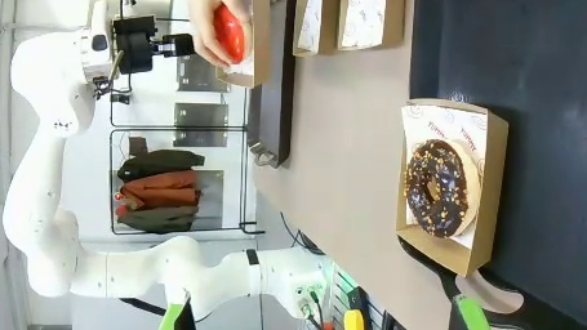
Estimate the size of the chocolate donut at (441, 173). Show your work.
Actual size ≈ 8.9 cm
Edge pixels: (443, 141), (443, 237)
Size in the image = 237 − 141 = 96 px
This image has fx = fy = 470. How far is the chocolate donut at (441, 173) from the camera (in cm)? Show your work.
Distance from the camera = focal length × actual size ÷ size in the image = 470 × 8.9 ÷ 96 = 43.6 cm
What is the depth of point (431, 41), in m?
0.46
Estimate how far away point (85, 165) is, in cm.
376.9
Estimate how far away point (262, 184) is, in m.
1.16
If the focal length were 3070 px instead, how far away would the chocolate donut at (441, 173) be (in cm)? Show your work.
Distance from the camera = focal length × actual size ÷ size in the image = 3070 × 8.9 ÷ 96 = 284.6 cm
